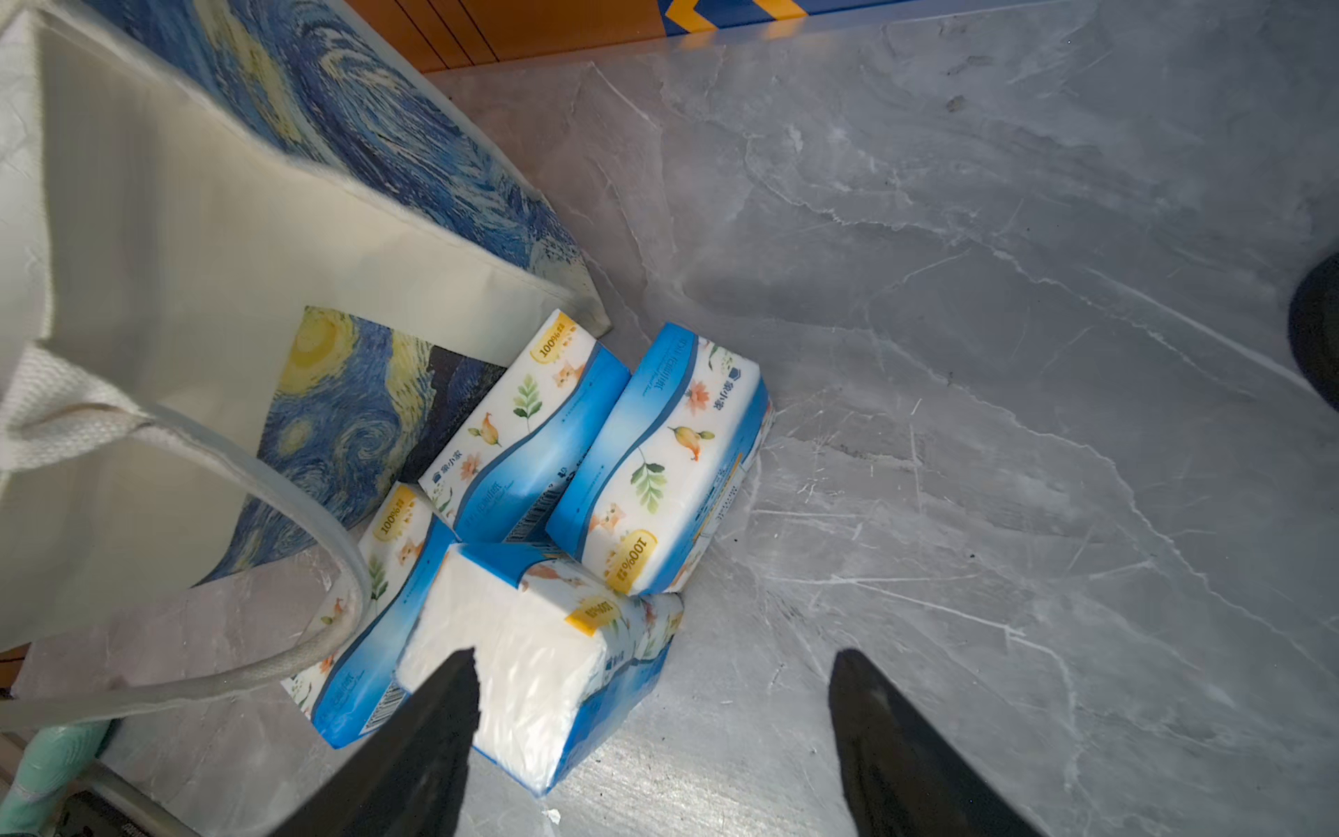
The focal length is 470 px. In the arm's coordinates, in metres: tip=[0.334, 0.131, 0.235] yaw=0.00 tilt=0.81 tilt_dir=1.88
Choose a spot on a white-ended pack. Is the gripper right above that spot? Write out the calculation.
White-ended pack: pixel (535, 674)
Where the gripper would land: (763, 600)
Error right in the image: about -0.083 m
Error up in the image: about -0.022 m
Image right, in the arm's axes = (cos(yaw), sin(yaw)) = (cos(0.00), sin(0.00)) = (1.000, 0.000)
Image up, in the arm's axes = (-sin(yaw), cos(yaw)) = (0.000, 1.000)
Move = error right * image right + error up * image up = -0.083 * (1.000, 0.000) + (-0.022) * (0.000, 1.000) = (-0.083, -0.022) m
Target = tip + move = (0.334, 0.131) + (-0.083, -0.022) = (0.251, 0.109) m
Length of the move = sqrt((-0.083)^2 + (-0.022)^2) = 0.086 m
Lined up (within 0.02 m)? 0.086 >= 0.02, so no
